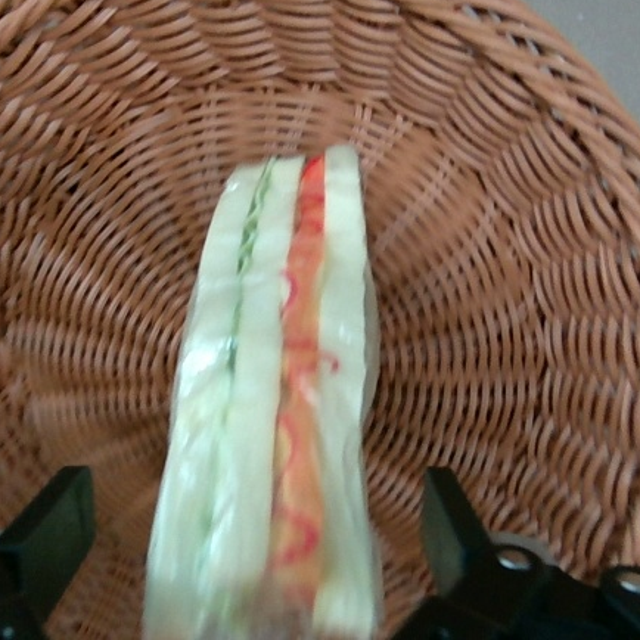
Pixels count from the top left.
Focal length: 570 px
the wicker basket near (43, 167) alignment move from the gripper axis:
9 cm left, 9 cm up
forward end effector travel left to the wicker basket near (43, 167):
7 cm
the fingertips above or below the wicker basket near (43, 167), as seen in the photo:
below
